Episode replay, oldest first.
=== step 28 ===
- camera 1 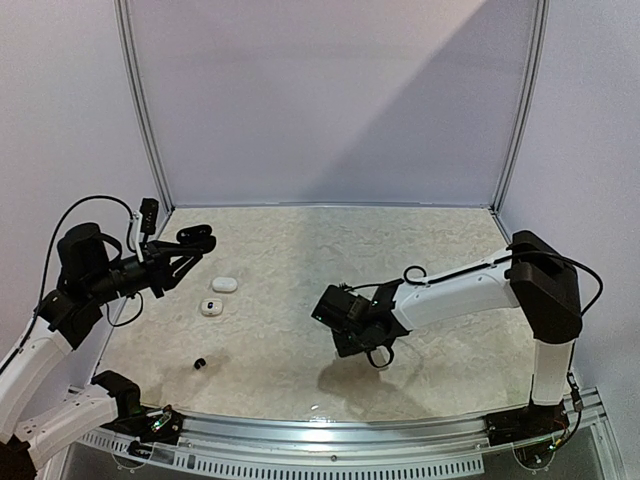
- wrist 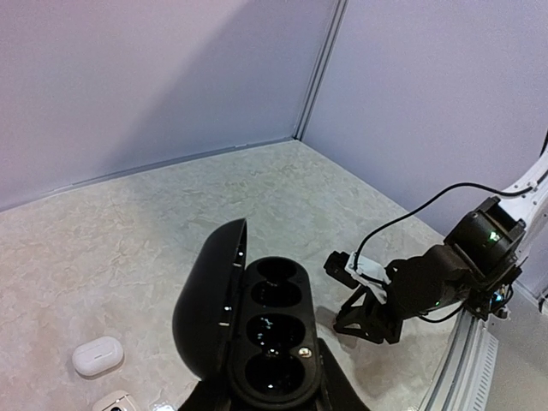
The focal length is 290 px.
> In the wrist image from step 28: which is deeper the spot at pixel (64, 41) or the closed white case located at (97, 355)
The spot at pixel (64, 41).
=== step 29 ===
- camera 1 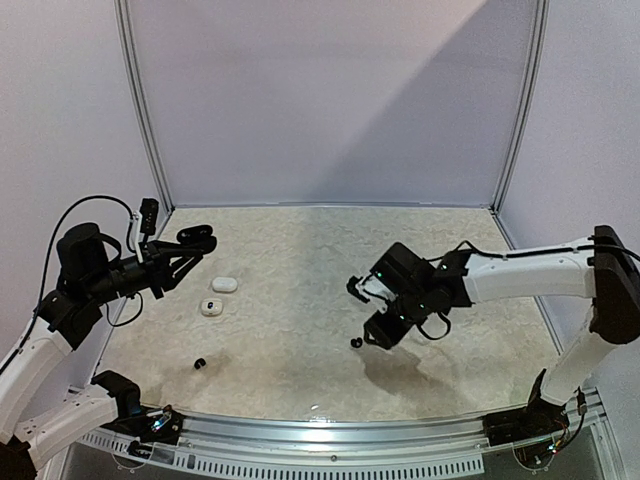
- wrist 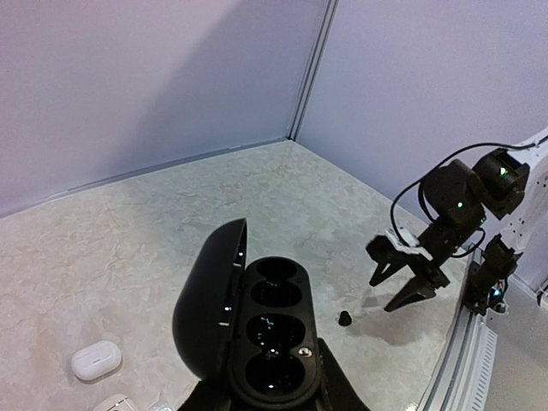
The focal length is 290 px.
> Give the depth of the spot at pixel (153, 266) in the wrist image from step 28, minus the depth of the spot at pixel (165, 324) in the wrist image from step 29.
67 millimeters.
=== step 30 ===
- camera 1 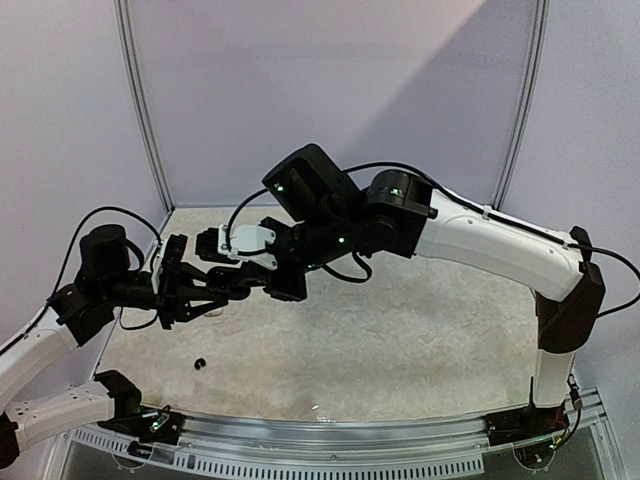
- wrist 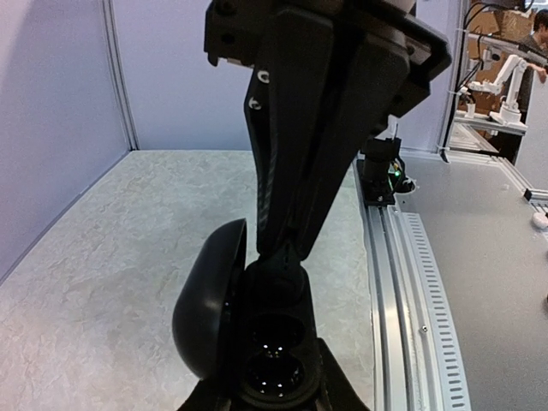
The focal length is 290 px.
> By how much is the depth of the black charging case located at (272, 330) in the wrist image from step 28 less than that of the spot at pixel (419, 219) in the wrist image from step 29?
701 millimeters.
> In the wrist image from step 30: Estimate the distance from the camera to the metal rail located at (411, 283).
~417 millimeters.
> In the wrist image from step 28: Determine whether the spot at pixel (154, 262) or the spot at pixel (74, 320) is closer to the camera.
The spot at pixel (74, 320).
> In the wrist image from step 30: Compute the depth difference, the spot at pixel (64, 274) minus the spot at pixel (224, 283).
~378 millimeters.
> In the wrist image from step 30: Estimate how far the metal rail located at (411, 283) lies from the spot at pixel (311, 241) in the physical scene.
~404 millimeters.
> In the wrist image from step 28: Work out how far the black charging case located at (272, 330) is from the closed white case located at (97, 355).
~308 millimeters.
